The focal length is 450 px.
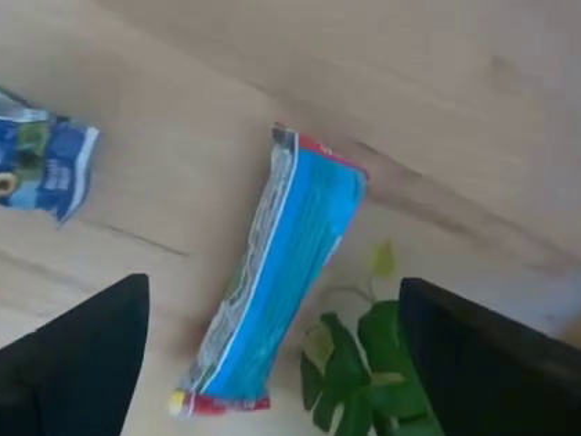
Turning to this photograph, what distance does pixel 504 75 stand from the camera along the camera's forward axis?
0.493ft

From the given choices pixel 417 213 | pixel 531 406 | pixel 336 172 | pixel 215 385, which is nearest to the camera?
pixel 531 406

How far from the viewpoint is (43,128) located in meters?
0.109

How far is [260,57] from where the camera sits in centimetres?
13.2

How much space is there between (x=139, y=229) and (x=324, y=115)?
72 mm

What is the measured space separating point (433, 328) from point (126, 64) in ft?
0.342

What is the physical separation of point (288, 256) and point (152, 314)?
2.77 inches

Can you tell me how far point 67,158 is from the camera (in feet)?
0.376

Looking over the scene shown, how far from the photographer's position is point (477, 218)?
0.578 ft

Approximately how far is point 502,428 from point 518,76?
0.384 feet

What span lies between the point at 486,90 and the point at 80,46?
12.5 cm

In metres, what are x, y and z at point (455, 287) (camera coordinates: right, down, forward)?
(0.066, 0.028, 0.191)

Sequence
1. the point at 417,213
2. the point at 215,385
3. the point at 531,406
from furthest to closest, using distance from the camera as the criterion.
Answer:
the point at 417,213 → the point at 215,385 → the point at 531,406

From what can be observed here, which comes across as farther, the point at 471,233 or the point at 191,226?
the point at 471,233

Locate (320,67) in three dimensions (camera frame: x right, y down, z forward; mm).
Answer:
(9, -45, 137)

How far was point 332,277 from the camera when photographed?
177mm

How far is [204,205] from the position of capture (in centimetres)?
15.1

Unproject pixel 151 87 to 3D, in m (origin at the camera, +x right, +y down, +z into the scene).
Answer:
(-0.041, -0.039, 0.129)

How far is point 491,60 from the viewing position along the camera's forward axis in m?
0.147

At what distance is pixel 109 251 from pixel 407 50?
0.117 meters

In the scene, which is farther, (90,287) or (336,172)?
(90,287)

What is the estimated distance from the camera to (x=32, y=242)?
0.471ft

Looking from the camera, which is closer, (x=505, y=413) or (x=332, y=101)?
(x=505, y=413)
